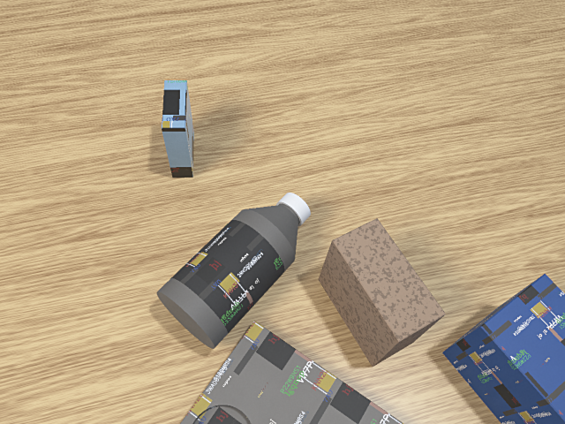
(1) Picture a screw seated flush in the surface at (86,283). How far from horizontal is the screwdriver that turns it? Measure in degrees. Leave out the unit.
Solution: 90
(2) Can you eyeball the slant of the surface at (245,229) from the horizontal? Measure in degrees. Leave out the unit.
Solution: 16
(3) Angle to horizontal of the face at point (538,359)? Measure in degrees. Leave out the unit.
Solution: 0
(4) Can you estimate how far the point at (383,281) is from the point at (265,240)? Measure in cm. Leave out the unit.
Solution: 10
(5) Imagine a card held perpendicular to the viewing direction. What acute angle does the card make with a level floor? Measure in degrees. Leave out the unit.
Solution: 29
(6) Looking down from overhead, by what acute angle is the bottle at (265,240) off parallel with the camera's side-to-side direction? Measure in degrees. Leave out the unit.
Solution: 50
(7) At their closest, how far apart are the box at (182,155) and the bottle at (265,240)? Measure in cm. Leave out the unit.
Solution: 8
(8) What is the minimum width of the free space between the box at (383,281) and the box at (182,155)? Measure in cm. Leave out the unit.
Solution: 16
